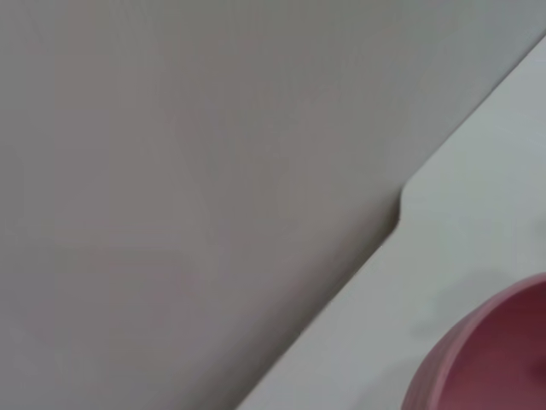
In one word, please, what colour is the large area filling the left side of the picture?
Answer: Grey
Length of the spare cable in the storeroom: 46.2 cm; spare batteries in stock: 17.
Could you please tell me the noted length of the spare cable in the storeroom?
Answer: It is 46.2 cm.
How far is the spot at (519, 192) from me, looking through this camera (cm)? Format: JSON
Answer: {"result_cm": 43.2}
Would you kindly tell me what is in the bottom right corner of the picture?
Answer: It is part of a hollow pink container with a rounded rim, which looks like a bowl or cup.
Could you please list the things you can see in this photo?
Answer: I can see a plain grey wall-like surface, a white surface with a notched edge, and part of a pink, round-rimmed container.
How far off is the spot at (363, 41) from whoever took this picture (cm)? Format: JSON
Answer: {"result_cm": 35.1}
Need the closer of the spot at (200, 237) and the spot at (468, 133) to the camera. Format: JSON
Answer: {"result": "spot at (200, 237)"}
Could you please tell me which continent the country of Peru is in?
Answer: Peru is in South America.
